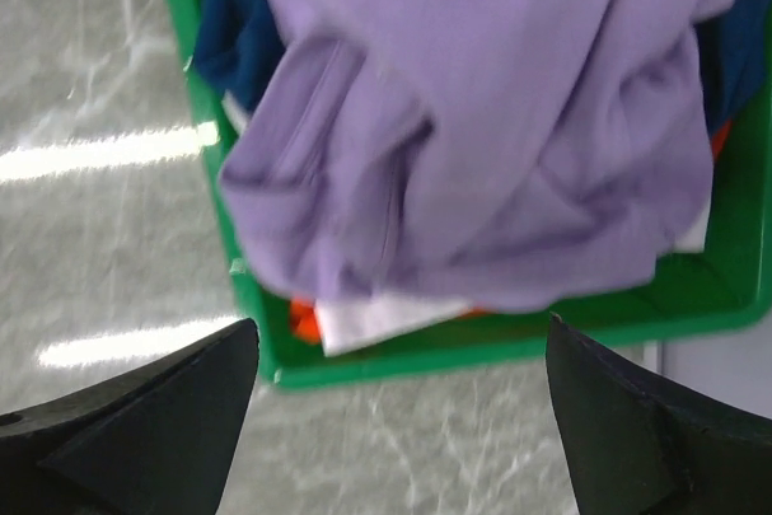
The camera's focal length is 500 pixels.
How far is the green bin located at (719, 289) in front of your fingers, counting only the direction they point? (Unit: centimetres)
6.7 cm.
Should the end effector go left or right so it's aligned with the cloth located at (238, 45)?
Left.
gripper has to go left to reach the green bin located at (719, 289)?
No.
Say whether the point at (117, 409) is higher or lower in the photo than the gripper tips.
Lower.
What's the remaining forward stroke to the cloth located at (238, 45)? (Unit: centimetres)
9.7 cm.
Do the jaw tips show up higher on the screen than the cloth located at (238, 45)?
No.
